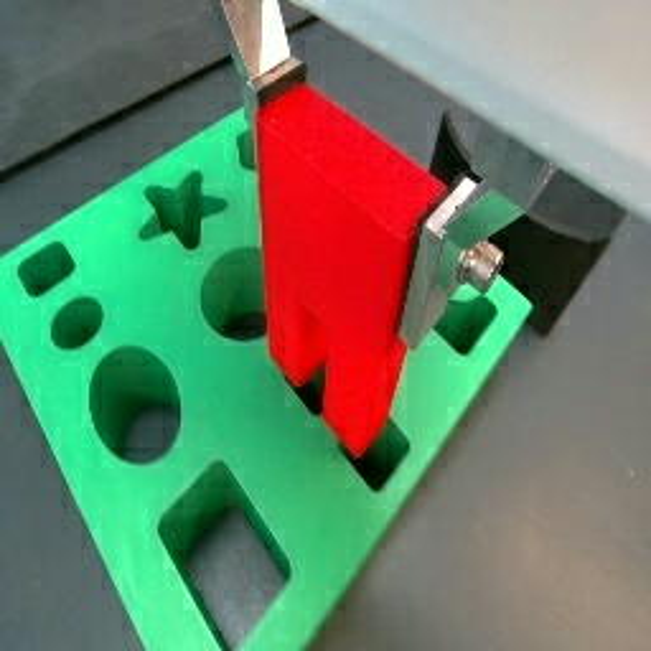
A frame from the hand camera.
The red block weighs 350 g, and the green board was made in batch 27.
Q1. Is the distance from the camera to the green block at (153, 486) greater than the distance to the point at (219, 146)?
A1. No

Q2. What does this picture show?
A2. A gripper is holding a red, two-pronged block over a green board with variously shaped holes on a dark grey surface.

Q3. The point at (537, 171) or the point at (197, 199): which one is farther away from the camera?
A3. The point at (197, 199)

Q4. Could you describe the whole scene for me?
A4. A gripper with metal fingers is holding a red two-pronged block above a green board. The board has holes of several shapes, including a star, round openings and rounded rectangles. It all sits on a dark grey surface.

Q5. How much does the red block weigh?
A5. The red block weighs 350 g.

